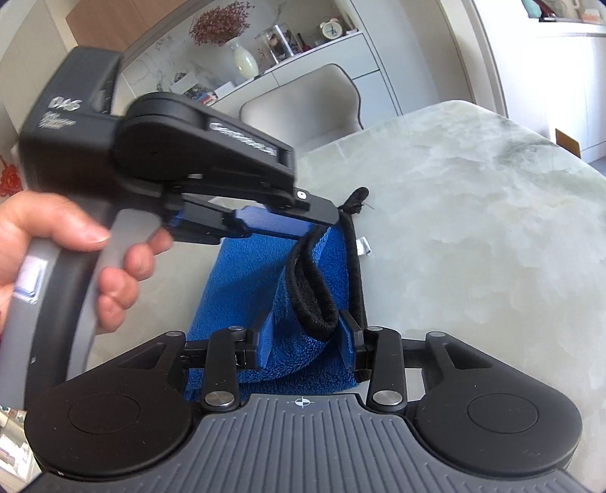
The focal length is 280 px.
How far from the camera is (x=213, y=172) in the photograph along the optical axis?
12.1cm

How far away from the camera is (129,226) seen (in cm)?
12.1

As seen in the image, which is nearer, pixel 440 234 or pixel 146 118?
pixel 146 118

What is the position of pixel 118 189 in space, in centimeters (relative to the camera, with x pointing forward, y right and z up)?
(11.0, -8.7, 2.9)

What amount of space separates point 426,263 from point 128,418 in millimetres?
194

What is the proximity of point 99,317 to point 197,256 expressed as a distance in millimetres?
286

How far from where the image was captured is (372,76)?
1010 mm

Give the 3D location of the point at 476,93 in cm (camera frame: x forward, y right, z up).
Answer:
(95.7, 77.7, 70.8)

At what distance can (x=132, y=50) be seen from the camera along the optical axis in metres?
1.03

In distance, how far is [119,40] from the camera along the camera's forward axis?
905 mm

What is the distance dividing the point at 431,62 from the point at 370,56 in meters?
0.28

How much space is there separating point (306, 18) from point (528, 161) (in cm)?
143.5

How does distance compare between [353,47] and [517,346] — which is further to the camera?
[353,47]

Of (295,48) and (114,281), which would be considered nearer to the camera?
(114,281)

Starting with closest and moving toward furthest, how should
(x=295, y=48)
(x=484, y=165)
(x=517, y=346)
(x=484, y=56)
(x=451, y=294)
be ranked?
1. (x=517, y=346)
2. (x=451, y=294)
3. (x=484, y=165)
4. (x=484, y=56)
5. (x=295, y=48)

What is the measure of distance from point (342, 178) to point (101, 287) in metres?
0.31

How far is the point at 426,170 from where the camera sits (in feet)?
0.92

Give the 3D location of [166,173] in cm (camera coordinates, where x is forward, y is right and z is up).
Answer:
(11.6, -6.3, 3.5)

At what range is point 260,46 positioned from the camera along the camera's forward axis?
1.12 meters

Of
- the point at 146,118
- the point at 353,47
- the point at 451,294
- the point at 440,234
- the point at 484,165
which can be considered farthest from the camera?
the point at 353,47

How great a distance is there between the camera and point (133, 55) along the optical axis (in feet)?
3.60

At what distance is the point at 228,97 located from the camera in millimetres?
1079

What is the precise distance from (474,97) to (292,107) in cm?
85.0
